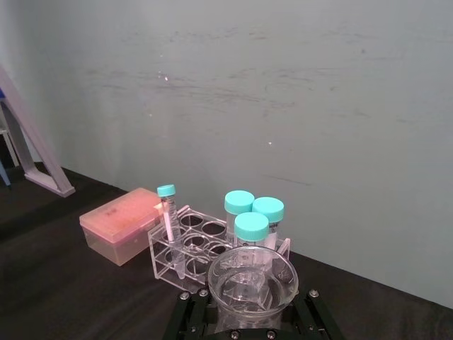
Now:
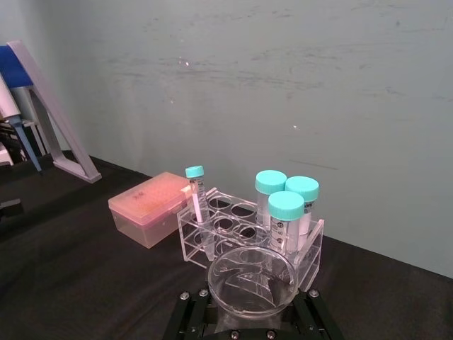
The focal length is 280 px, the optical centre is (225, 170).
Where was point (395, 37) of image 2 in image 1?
[361, 64]
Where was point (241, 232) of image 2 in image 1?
[212, 250]
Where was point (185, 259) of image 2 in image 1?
[156, 277]
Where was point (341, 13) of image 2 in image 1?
[312, 39]
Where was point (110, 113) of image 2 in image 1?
[88, 124]
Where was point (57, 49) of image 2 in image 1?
[34, 57]
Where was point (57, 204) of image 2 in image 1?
[26, 219]
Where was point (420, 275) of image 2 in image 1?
[380, 291]
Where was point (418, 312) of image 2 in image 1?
[377, 327]
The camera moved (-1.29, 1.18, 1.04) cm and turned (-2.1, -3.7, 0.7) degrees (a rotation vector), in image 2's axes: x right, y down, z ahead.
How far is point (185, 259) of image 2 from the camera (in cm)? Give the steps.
Same point in image 1: (156, 277)
Lens distortion: small
Without the rotation = (156, 277) rotated by (2.1, 3.7, -0.7) degrees = (177, 265)
Parallax in x = 177 - 185 = -8 px, too small to triangulate
Depth by eye ~ 37.4 cm
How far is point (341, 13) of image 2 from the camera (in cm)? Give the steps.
Same point in image 1: (312, 39)
Lens distortion: small
Without the rotation = (312, 39) rotated by (2.1, 3.7, -0.7) degrees = (332, 22)
Parallax in x = 332 - 341 = -9 px, too small to triangulate
Depth by eye ~ 52.7 cm
